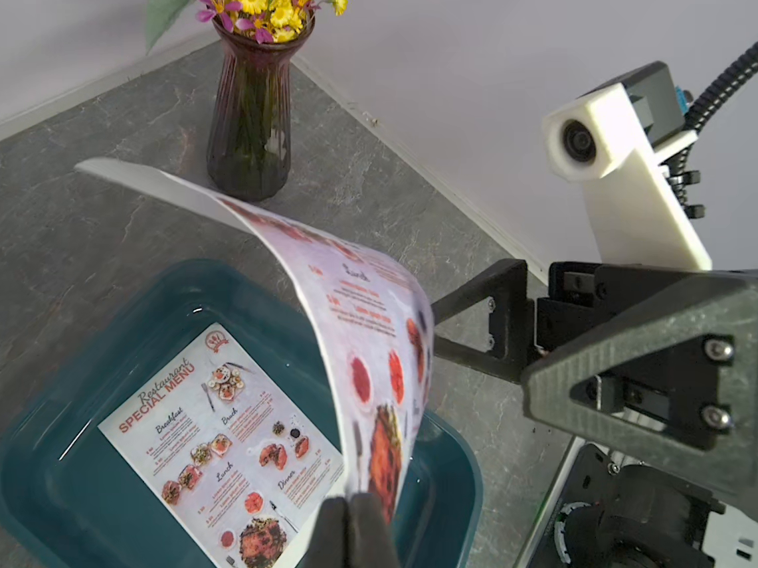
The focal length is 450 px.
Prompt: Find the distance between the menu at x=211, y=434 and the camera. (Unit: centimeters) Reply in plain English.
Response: It's about 43.0 centimetres away.

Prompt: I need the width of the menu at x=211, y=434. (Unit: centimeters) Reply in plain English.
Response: Around 19.4 centimetres, I'd say.

